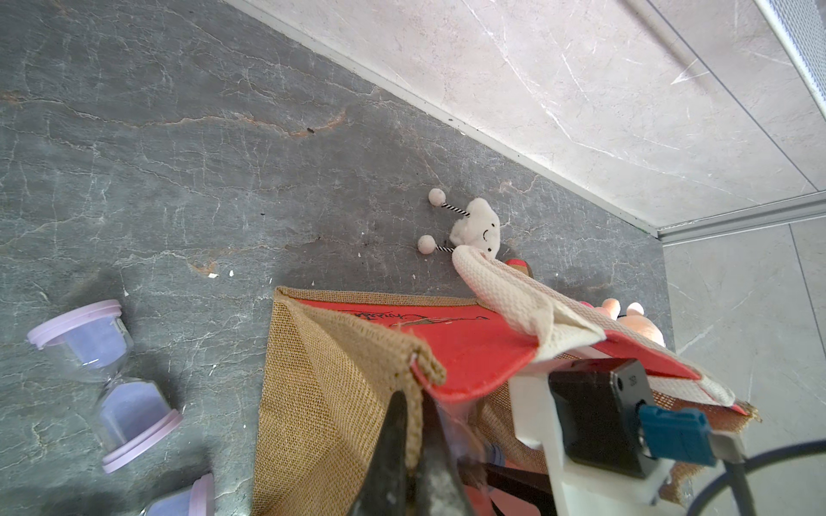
Q: Tell me whether the white cloud plush at 476,224 sits left of the fingers. Reply YES or NO.
A: NO
Q: Along the line the hand is pointing, how far ahead of the fingertips does the white cloud plush at 476,224 lie?
A: 27.2 cm
